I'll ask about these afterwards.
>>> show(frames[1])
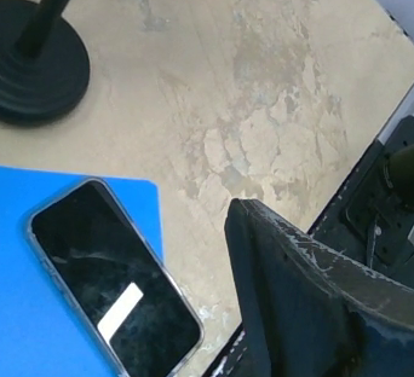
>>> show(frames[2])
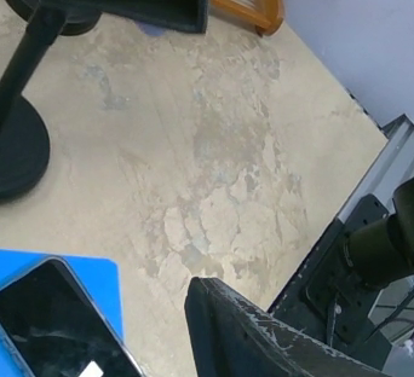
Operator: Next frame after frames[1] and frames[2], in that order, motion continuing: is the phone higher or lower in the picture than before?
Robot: Lower.
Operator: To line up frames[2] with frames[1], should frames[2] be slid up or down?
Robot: Up.
